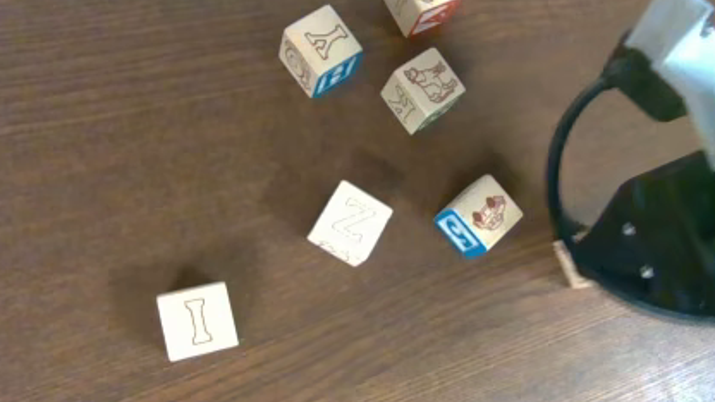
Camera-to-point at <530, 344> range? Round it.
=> 31 cm
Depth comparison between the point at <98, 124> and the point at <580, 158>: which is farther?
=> The point at <580, 158>
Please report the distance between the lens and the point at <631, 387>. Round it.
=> 32 cm
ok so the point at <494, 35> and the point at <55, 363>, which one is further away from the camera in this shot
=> The point at <494, 35>
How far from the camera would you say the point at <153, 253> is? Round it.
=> 28 cm
